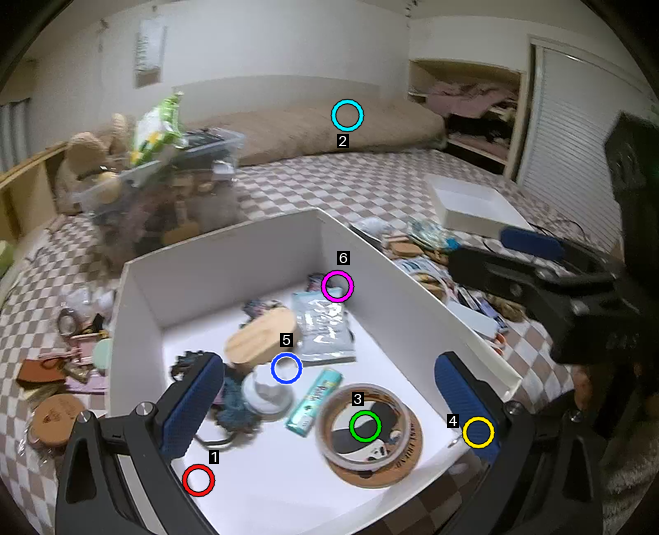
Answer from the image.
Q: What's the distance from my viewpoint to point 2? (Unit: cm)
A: about 97.4 cm
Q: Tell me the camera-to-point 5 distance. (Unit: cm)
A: about 27.0 cm
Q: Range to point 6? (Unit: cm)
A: about 34.9 cm
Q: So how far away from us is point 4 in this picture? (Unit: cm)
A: about 6.4 cm
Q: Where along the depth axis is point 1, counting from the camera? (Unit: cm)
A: about 16.1 cm
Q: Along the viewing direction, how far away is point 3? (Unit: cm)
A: about 21.1 cm
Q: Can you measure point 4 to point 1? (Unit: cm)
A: about 24.2 cm
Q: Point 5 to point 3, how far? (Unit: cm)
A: about 10.9 cm
